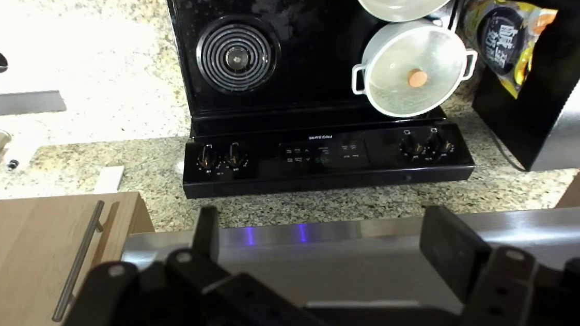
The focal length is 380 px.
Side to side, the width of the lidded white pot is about 25.0 cm.
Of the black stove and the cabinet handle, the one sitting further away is the black stove.
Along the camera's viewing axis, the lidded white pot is 99.1 cm out.
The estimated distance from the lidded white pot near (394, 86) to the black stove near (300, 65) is 25.5 cm.
